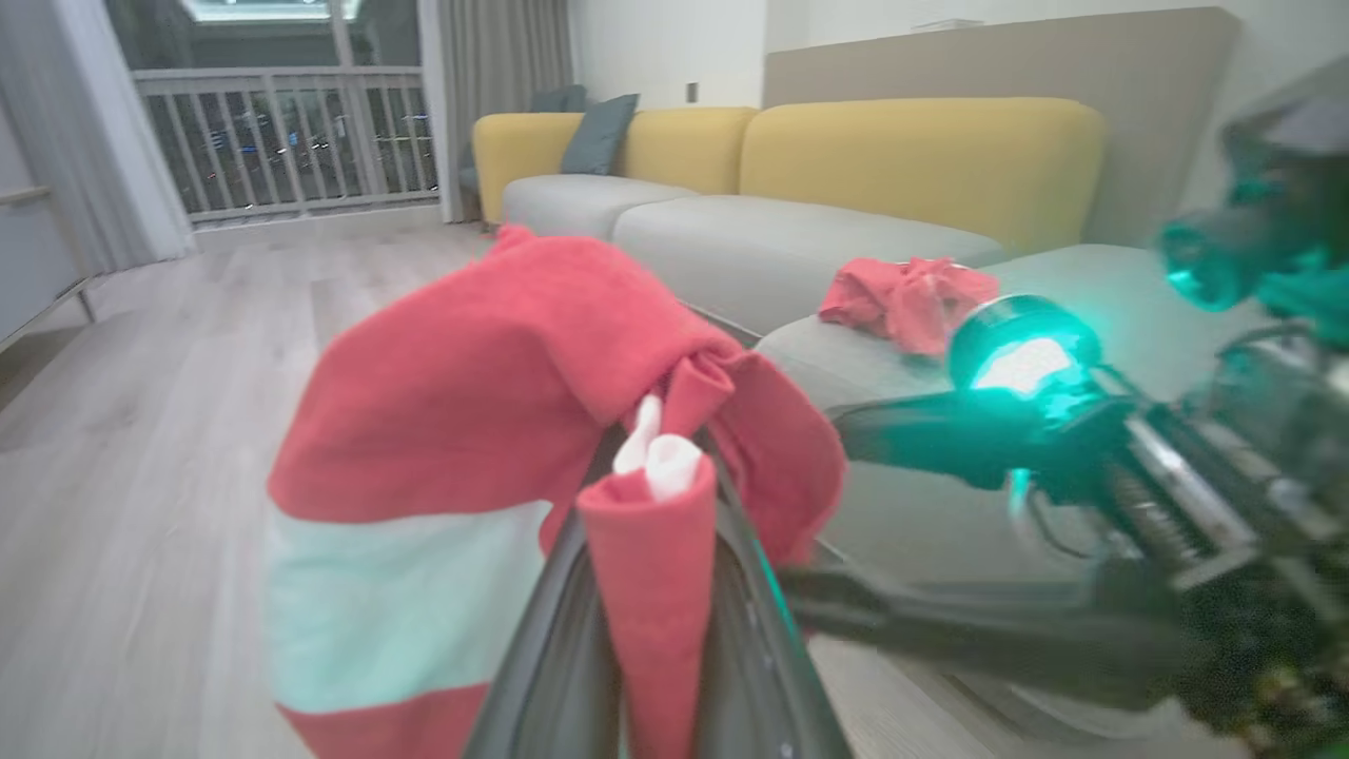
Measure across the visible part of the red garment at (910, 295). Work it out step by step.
Physical span ≈ 11.2 cm
Endpoints: (892, 342), (924, 260)
Apparent span = √((924 − 892)² + (342 − 260)²) = 88 px
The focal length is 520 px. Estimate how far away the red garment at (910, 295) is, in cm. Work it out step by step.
Distance = focal length × physical span ÷ apparent span = 520 × 11.2 ÷ 88 = 66.2 cm
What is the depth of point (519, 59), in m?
3.620
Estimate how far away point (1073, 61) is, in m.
1.459
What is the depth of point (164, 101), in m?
2.826
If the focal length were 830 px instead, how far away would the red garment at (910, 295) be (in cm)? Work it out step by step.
Distance = focal length × physical span ÷ apparent span = 830 × 11.2 ÷ 88 = 105.6 cm
